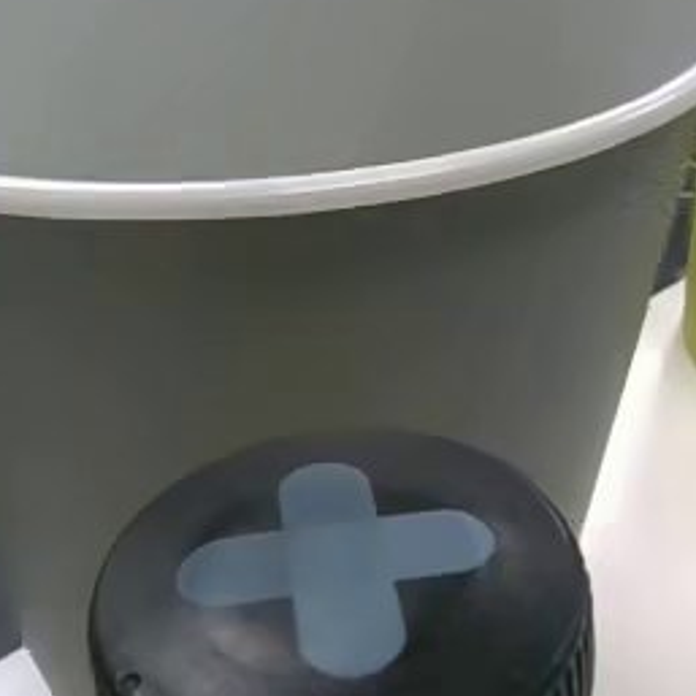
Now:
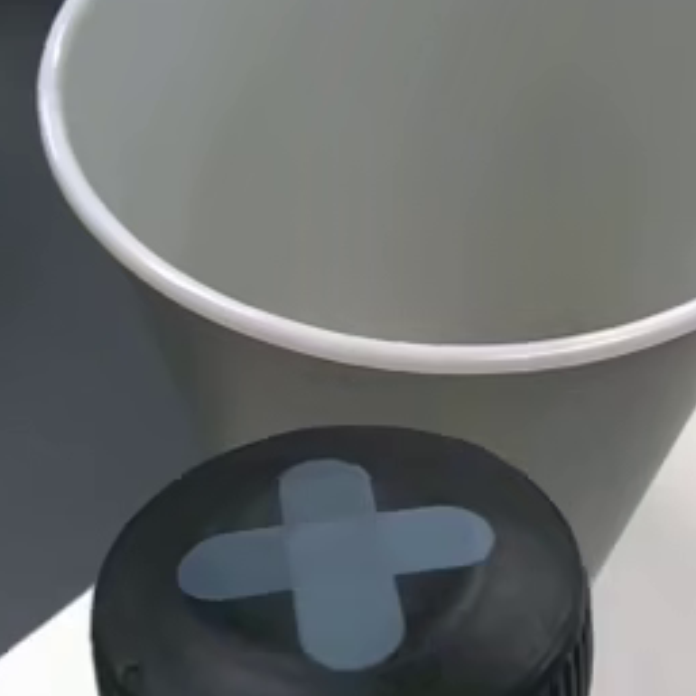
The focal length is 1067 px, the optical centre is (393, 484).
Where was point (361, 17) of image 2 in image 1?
[224, 46]
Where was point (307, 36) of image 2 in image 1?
[160, 62]
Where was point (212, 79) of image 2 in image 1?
[36, 90]
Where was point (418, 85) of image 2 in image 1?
[297, 135]
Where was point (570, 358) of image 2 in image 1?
[265, 202]
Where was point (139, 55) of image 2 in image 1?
out of view
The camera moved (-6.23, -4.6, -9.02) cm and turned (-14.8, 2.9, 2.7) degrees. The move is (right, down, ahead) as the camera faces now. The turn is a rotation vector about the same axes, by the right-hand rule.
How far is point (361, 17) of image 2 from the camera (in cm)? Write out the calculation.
Same point in image 1: (224, 46)
Lens distortion: small
Corrected for the turn = (224, 46) rotated by (14.8, -2.9, -2.7) degrees = (105, -319)
Shift in y = -319 - 17 = -336 px
Pixels from centre = -319 - 484 = -803 px
Depth = (focal length * move down - pixels from centre * move ahead) / shift = (1067 * (-4.6) - (-803) * (-9.02)) / (-336) = (-4908.2 - 7243.06) / (-336) = -12151.26 / (-336) = 36.2 cm
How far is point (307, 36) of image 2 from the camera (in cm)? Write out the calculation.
Same point in image 1: (160, 62)
Lens distortion: small
Corrected for the turn = (160, 62) rotated by (14.8, -2.9, -2.7) degrees = (31, -296)
Shift in y = -296 - 36 = -332 px
Pixels from centre = -296 - 484 = -780 px
Depth = (focal length * move down - pixels from centre * move ahead) / shift = (1067 * (-4.6) - (-780) * (-9.02)) / (-332) = (-4908.2 - 7035.6) / (-332) = -11943.8 / (-332) = 36.0 cm
